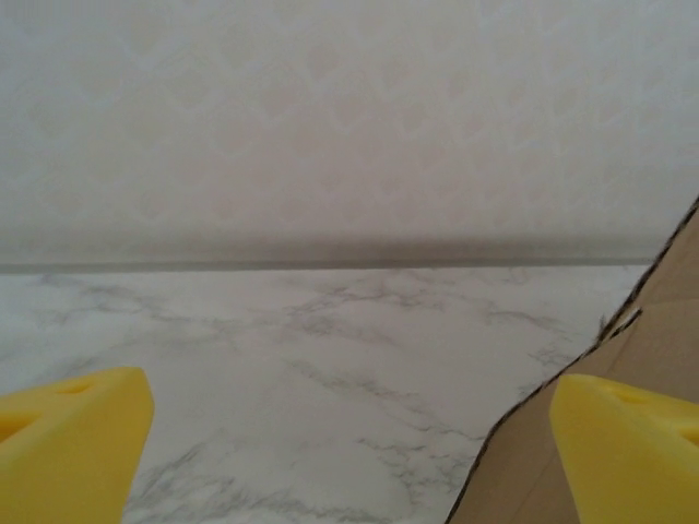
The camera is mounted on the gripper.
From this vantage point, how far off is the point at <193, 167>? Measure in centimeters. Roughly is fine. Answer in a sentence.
From the lens, the point at <193, 167> is about 36 cm away.
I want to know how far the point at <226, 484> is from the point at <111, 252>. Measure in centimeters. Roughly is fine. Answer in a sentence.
The 3D distance between the point at <226, 484> and the point at <111, 252> comes to 24 cm.
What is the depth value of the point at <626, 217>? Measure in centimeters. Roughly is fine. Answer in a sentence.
The point at <626, 217> sits 58 cm from the camera.
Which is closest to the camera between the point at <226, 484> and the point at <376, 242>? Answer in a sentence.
The point at <226, 484> and the point at <376, 242> differ in depth, and the closer of them is the point at <226, 484>.
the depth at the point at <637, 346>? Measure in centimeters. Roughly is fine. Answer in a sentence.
The camera is separated from the point at <637, 346> by 12 cm.
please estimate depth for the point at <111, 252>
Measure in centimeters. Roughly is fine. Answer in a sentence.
In camera coordinates, the point at <111, 252> has a depth of 39 cm.
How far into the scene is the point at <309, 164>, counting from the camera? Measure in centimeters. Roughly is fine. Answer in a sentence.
The camera sees the point at <309, 164> at a depth of 39 cm.
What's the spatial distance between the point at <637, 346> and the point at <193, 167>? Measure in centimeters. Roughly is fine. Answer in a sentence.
The distance from the point at <637, 346> to the point at <193, 167> is 34 cm.
